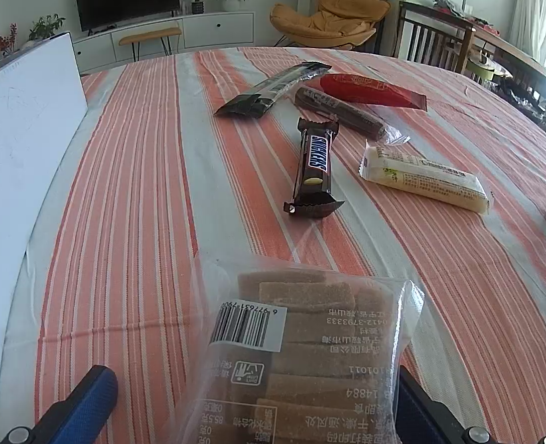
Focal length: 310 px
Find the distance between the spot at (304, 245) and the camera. 0.154 m
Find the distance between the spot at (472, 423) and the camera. 0.090 m
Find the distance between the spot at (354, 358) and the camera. 0.084 m
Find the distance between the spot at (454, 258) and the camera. 0.157 m
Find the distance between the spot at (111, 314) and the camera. 0.118 m
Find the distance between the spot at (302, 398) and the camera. 0.075 m
